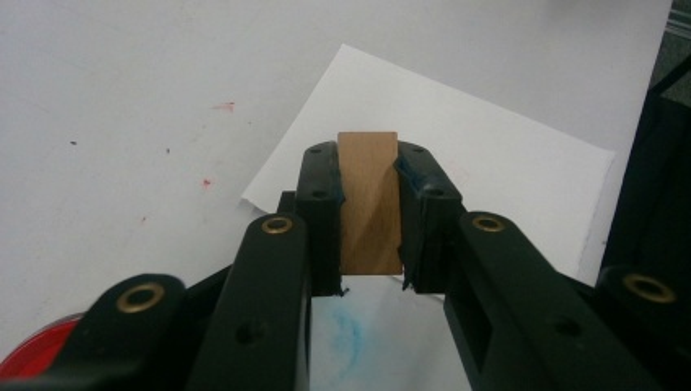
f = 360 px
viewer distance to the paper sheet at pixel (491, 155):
17.4 cm
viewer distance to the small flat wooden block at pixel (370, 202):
9.8 cm
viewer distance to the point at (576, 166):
17.1 cm
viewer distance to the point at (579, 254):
15.7 cm
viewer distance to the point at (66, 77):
19.6 cm
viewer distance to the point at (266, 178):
17.3 cm
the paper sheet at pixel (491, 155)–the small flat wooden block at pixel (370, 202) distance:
10.2 cm
